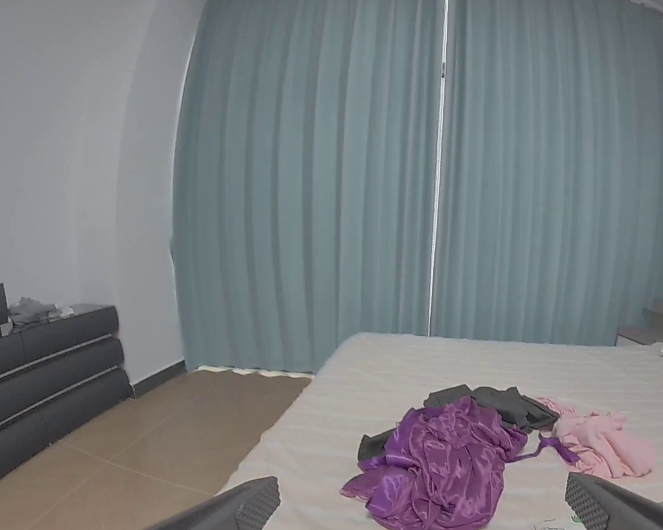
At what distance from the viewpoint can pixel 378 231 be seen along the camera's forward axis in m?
1.715

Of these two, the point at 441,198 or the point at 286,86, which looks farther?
the point at 286,86

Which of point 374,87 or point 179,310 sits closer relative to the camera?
point 374,87

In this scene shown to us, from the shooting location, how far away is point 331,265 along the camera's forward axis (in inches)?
70.83

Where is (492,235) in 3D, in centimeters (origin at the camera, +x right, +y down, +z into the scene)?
(86.6, -18.9, 155.6)

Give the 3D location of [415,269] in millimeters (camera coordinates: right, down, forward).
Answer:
(453, 16, 1662)

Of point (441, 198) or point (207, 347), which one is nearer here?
point (441, 198)

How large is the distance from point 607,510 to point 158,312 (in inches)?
87.80

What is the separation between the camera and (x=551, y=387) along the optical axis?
28.72 inches

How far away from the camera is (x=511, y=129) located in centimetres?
150.1

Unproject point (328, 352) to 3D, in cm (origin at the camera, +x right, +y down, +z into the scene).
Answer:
(-3.1, 52.6, 184.3)

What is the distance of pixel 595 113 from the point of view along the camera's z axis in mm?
1349

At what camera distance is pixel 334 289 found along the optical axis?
180.3cm

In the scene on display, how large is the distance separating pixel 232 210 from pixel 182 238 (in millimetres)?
407

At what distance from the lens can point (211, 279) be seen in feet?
6.555

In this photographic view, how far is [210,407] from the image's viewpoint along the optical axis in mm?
1521

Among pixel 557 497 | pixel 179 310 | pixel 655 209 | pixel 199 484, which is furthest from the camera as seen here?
pixel 179 310

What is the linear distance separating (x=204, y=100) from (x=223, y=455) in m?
2.056

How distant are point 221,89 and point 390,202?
4.449ft

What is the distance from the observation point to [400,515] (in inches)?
13.41

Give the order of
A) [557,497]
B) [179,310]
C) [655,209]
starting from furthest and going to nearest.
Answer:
[179,310]
[655,209]
[557,497]

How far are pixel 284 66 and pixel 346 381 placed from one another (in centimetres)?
188.7

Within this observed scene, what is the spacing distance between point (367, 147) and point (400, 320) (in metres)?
0.990
